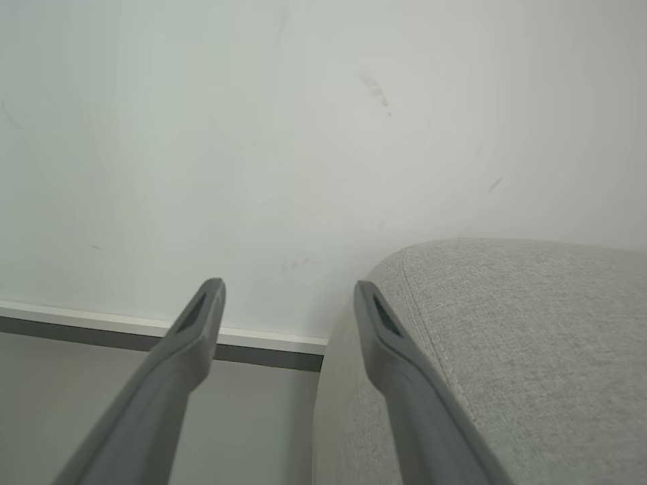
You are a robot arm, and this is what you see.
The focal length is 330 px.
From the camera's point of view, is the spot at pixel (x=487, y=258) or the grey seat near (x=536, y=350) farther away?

I think the spot at pixel (x=487, y=258).

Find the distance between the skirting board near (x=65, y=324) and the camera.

48.5 cm from the camera.

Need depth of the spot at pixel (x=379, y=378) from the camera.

That's 8.2 cm.

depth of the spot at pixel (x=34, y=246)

Estimated at 43.4 cm.

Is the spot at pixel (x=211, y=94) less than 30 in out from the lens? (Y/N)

Y

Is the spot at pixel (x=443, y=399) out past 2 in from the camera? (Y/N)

Y

